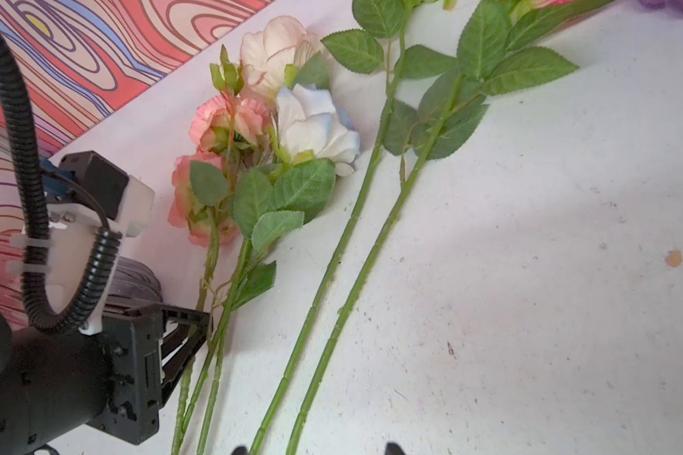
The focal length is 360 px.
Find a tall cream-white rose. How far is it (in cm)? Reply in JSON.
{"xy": [285, 45], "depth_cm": 31.8}
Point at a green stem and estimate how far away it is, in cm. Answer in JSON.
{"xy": [440, 121], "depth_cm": 25.0}
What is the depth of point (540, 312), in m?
0.192
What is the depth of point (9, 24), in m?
0.513
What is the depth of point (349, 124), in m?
0.268
